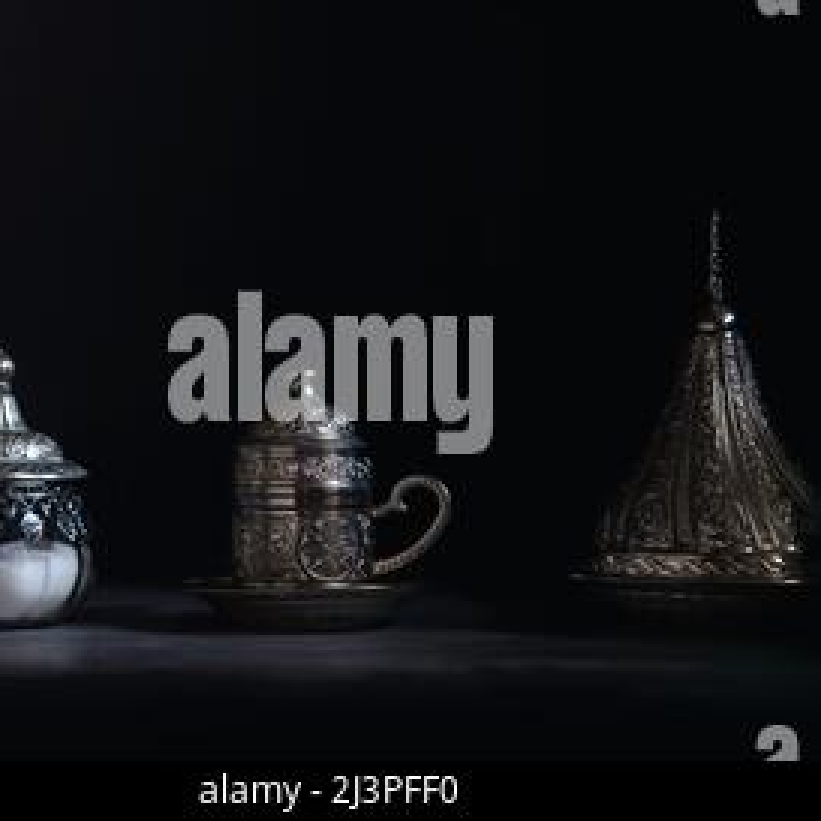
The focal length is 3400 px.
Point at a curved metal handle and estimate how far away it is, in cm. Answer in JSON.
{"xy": [401, 509], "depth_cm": 163.2}
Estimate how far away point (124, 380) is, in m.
1.888
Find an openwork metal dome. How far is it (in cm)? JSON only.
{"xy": [711, 476], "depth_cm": 161.6}
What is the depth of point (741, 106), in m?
1.827
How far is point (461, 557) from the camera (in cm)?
188.3
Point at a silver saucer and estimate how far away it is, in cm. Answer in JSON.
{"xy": [302, 605], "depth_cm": 157.5}
